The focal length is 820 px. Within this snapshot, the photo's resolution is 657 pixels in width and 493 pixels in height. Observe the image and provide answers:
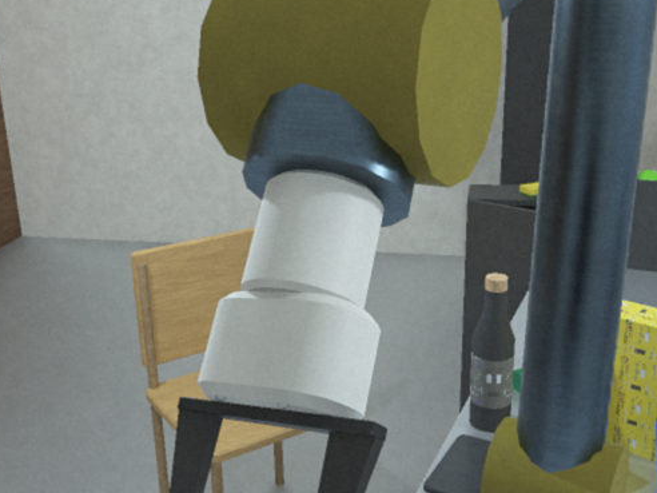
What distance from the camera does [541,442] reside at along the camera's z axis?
2.554 feet

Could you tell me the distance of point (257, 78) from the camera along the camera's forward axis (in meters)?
0.383

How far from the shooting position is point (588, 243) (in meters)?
0.720

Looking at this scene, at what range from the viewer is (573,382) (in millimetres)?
753

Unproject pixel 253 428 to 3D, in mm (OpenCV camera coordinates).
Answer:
(-188, 450, 2025)

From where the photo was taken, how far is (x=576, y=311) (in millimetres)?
737

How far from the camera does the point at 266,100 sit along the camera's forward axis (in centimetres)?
38.6

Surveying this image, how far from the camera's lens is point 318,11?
0.369 metres

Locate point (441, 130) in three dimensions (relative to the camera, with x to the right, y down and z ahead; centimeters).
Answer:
(5.1, -5.3, 37.5)

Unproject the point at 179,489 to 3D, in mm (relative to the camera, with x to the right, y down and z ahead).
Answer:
(-67, 109, 365)

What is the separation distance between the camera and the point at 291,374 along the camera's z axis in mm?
332

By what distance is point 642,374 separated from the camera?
3.636 ft
